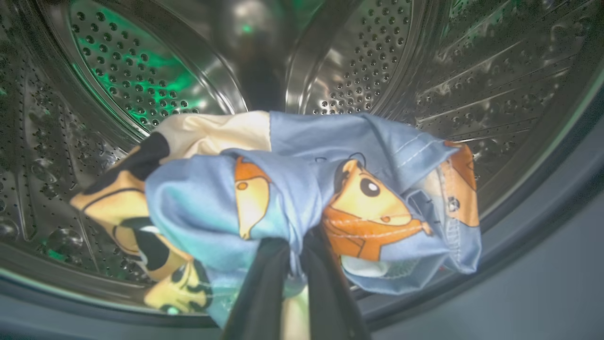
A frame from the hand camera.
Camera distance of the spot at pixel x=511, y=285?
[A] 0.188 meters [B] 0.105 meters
[B] 0.105 meters
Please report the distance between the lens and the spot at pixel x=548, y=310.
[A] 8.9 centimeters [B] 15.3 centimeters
[A] 8.9 centimeters
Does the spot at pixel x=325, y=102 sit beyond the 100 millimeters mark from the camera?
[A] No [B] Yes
[B] Yes
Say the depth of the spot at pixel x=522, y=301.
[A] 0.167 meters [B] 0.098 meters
[B] 0.098 meters
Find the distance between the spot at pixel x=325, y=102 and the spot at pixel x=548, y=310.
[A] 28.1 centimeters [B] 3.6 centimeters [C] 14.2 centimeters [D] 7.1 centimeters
[A] 28.1 centimeters
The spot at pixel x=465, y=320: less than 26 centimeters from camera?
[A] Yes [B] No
[A] Yes
